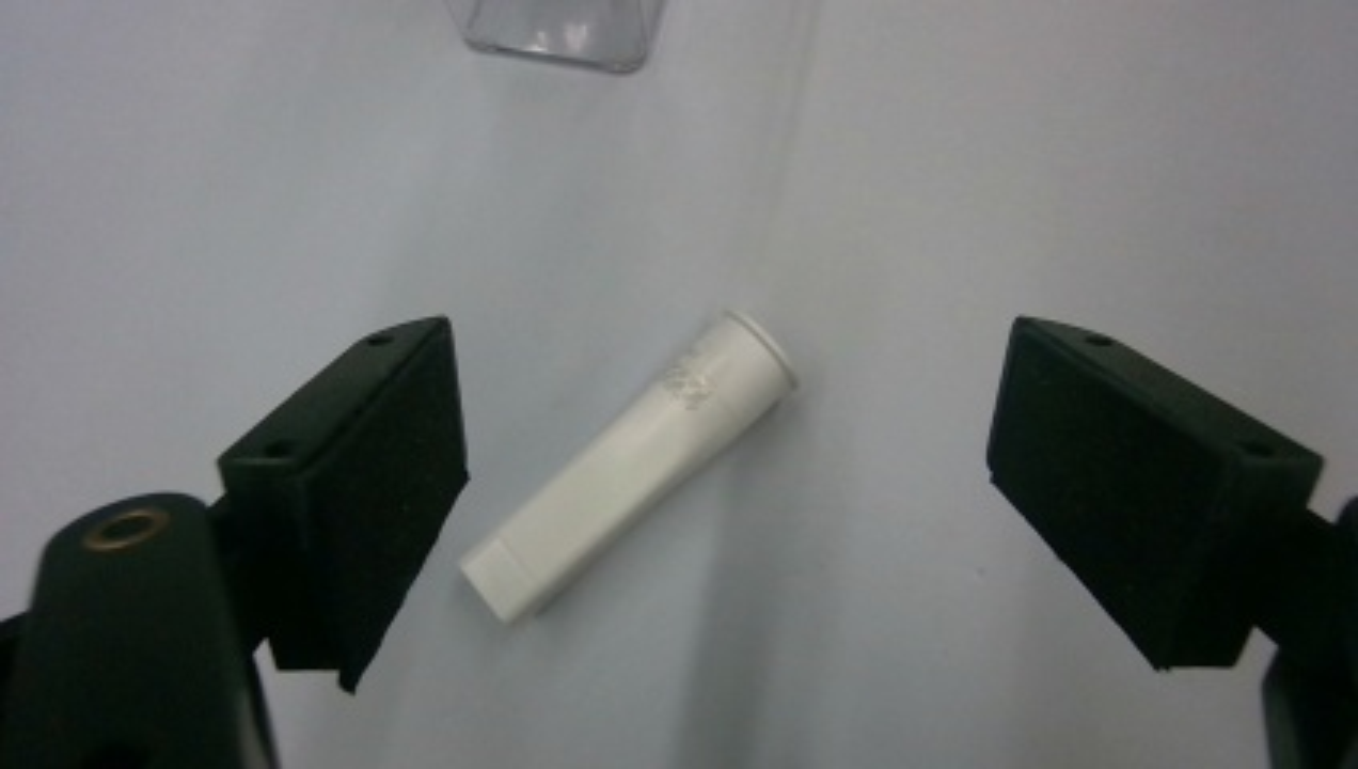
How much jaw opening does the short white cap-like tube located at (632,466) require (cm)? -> 2.0 cm
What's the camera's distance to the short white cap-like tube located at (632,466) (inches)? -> 6.3 in
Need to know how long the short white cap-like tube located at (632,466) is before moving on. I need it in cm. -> 8.9 cm
